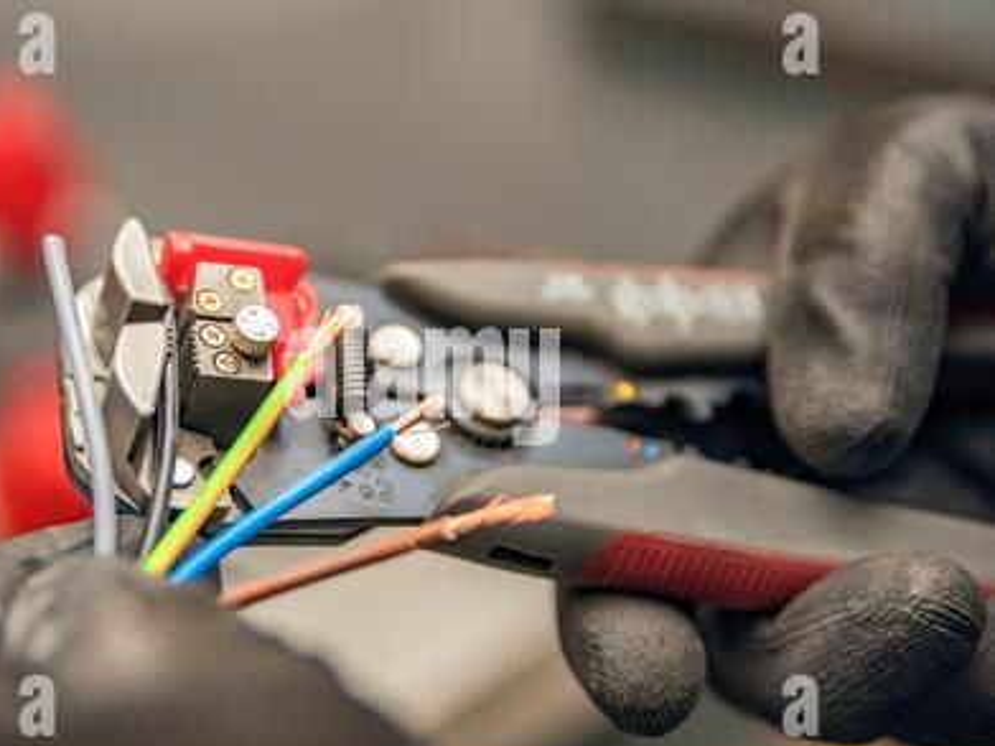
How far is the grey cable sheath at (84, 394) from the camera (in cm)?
22.3
